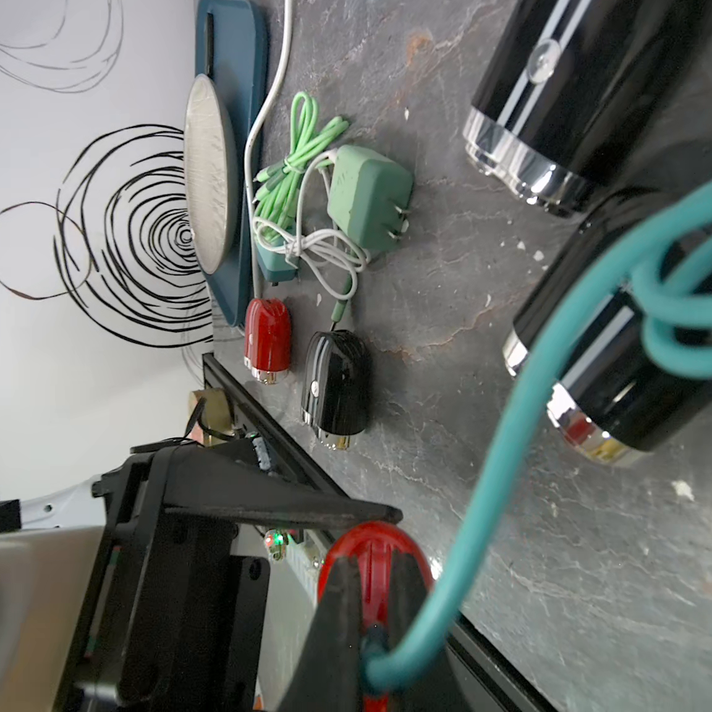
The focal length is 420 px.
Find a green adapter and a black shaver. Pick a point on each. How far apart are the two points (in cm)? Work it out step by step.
Green adapter: pixel (371, 182), depth ≈ 21.2 cm
Black shaver: pixel (598, 41), depth ≈ 11.0 cm
Gap across the image ≈ 6.1 cm
Depth gap = 21.2 - 11.0 = 10.2 cm
Straight-line distance = sqrt(gap across the image^2 + depth gap^2) = sqrt(6.1^2 + 10.2^2) = 11.9 cm
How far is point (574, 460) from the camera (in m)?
0.161
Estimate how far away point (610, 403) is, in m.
0.114
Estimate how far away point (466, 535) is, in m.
0.070
